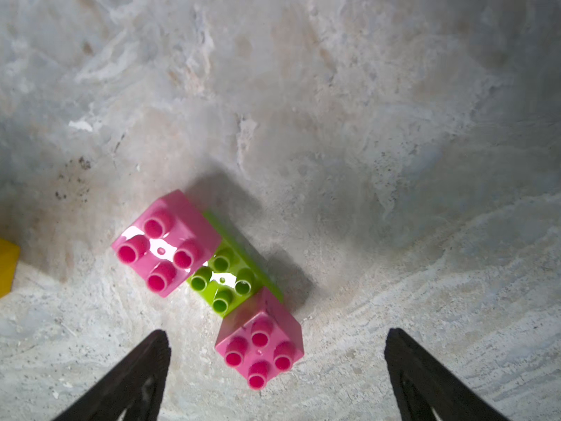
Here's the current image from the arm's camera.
1. If the image were mistakenly rotated a full 360 degrees, which side of centre would the pink brick at <170, 240> land on, left or right?
A: right B: left
B
2. Would the centre of the photo get closer to the pink brick at <170, 240> if the pink brick at <170, 240> were nudged slightly rightward?
A: no B: yes
B
